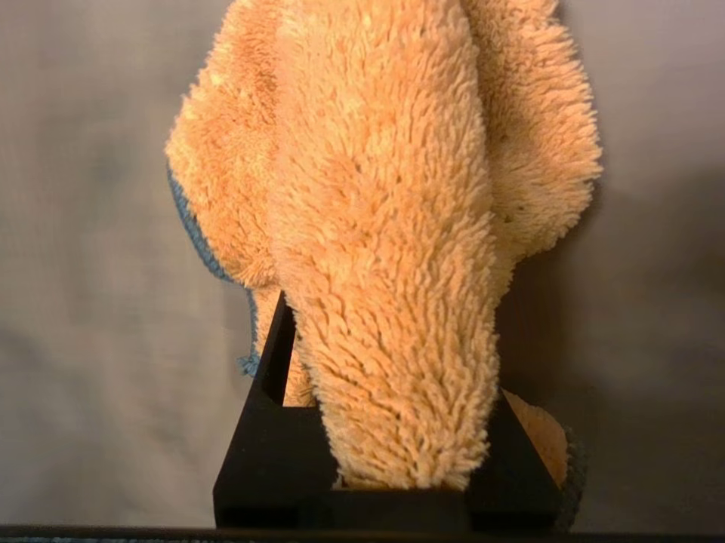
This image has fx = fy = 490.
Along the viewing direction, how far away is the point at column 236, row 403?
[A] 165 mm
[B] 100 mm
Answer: A
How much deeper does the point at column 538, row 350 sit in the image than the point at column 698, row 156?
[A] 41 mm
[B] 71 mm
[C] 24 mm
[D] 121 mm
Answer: C
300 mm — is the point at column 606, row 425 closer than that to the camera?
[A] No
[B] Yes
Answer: B
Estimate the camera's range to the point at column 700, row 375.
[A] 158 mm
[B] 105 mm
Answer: B
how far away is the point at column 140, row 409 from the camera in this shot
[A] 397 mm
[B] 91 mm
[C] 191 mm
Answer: C
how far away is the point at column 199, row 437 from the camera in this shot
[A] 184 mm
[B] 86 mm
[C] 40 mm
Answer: A
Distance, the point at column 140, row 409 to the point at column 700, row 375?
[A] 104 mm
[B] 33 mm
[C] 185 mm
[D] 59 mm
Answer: C
